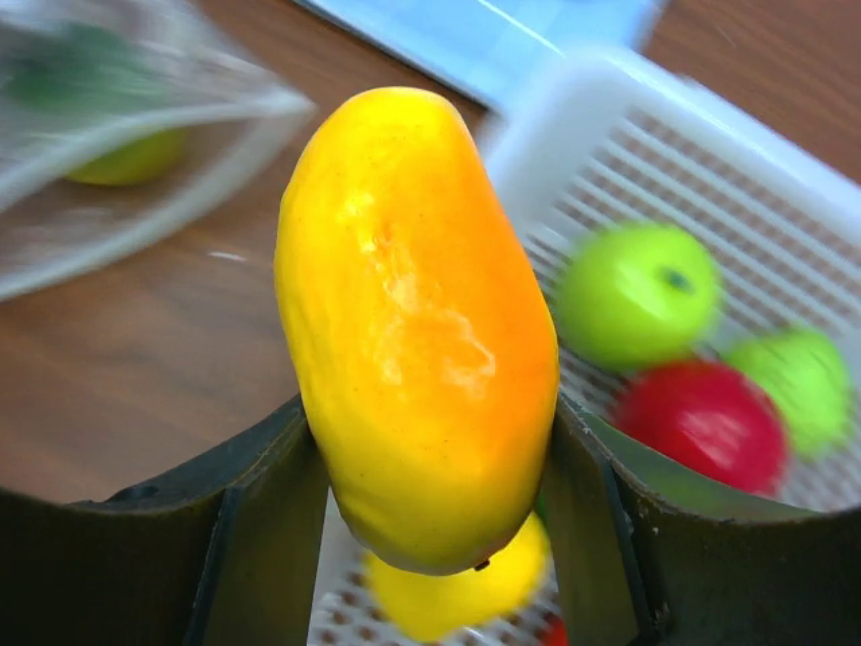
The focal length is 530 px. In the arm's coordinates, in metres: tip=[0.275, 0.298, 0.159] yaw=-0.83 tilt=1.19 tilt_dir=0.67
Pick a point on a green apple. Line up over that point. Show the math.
Green apple: at (638, 295)
Spot straight below the gripper: (436, 395)
Offset right in the image ≈ 0.108 m
Offset up in the image ≈ 0.064 m
Image right, in the arm's axes = (cos(yaw), sin(yaw)) = (cos(-0.83), sin(-0.83)) = (0.675, -0.738)
Image up, in the arm's axes = (-sin(yaw), cos(yaw)) = (0.738, 0.675)
Move = offset right × image right + offset up × image up = 0.108 × (0.675, -0.738) + 0.064 × (0.738, 0.675) = (0.120, -0.037) m
Target = tip + move = (0.275, 0.298) + (0.120, -0.037) = (0.395, 0.261) m
Length of the move = √(0.120² + (-0.037)²) = 0.126 m
Lined up before the move (within 0.02 m)? 0.126 ≥ 0.02, so no
